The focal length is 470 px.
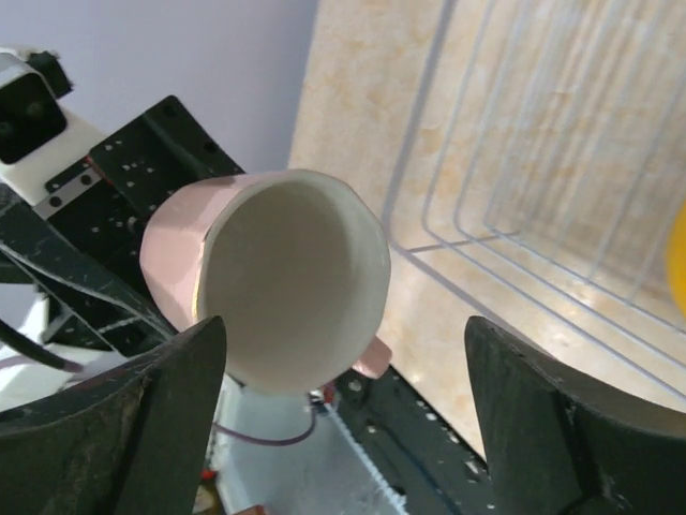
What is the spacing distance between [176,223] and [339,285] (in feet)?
0.23

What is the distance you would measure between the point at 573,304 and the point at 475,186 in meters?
0.14

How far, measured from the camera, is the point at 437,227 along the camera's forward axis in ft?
1.50

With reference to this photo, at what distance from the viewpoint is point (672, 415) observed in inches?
2.79

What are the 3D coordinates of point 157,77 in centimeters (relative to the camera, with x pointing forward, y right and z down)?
(67.4, -26.7, -25.8)

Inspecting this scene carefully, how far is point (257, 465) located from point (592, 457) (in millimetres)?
859

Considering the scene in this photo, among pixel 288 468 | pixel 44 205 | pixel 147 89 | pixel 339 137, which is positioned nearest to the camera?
pixel 44 205

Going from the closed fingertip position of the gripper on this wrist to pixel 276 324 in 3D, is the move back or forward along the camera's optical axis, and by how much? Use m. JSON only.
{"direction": "forward", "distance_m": 0.052}

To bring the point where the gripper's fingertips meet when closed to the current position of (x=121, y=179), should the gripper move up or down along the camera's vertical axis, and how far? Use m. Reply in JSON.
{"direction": "up", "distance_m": 0.066}

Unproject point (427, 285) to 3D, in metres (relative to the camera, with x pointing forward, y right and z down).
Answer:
(0.470, 0.086, 0.029)

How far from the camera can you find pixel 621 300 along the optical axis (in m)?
0.30

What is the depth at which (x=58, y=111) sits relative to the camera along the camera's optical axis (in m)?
0.26

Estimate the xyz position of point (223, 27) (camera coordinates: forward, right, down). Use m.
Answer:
(0.688, -0.175, -0.339)

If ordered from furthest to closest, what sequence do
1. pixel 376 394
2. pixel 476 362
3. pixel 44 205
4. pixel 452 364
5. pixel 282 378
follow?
pixel 376 394, pixel 452 364, pixel 44 205, pixel 282 378, pixel 476 362

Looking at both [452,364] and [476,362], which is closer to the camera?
[476,362]

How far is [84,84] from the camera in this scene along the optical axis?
63.8 cm

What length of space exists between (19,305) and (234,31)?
0.52 m

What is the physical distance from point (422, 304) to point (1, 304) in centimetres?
62.6

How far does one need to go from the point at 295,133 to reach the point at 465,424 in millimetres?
507

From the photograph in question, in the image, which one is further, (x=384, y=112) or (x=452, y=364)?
(x=384, y=112)

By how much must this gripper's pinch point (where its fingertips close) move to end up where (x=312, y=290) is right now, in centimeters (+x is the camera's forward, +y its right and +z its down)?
(5.6, -1.4, -0.7)

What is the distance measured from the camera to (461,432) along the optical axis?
426 millimetres

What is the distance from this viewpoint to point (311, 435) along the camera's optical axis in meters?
0.66

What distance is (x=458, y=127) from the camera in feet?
1.43

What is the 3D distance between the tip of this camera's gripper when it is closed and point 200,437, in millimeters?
53

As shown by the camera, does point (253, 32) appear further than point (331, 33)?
Yes

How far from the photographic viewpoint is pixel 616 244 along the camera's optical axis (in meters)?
0.31
